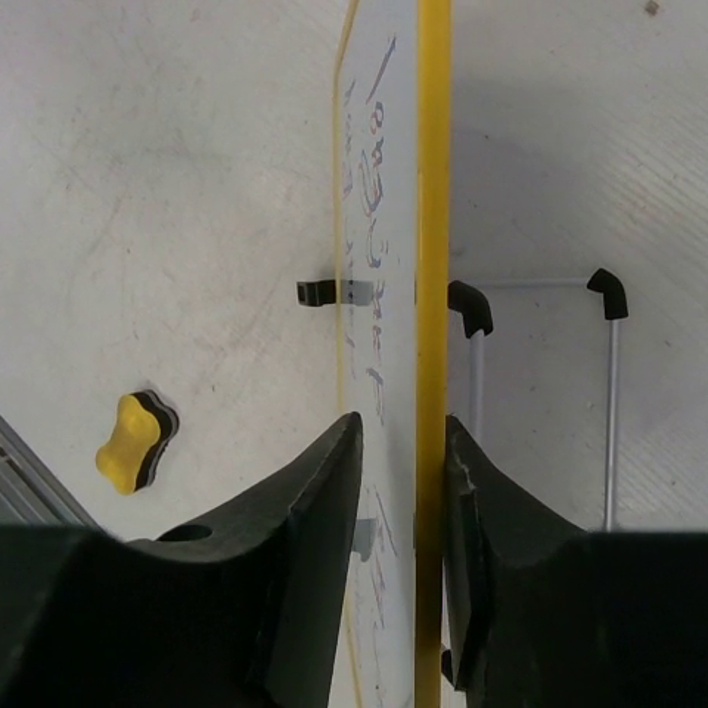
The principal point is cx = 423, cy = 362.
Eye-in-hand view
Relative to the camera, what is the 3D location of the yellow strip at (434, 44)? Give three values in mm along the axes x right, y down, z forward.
(2, -61, 110)

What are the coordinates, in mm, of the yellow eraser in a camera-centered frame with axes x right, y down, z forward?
(-185, 41, 383)

